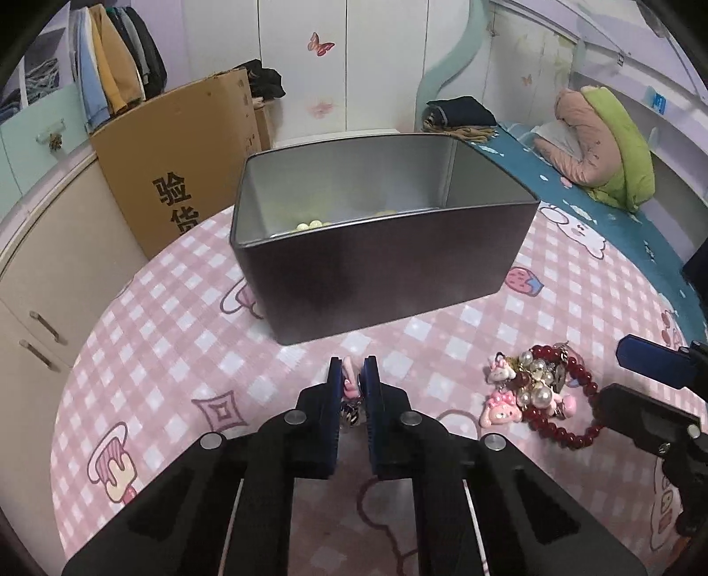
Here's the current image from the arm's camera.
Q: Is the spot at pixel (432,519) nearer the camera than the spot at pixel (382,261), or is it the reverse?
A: the spot at pixel (432,519)
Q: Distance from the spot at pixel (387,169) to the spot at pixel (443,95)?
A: 145.1 centimeters
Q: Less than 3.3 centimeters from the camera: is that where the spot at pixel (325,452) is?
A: nope
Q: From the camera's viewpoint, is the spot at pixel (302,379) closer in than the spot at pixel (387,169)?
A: yep
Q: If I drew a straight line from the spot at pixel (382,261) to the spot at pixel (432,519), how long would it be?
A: 9.2 centimeters
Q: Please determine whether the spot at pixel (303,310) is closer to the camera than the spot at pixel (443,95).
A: yep
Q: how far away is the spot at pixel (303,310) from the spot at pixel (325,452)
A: 6.7 centimeters
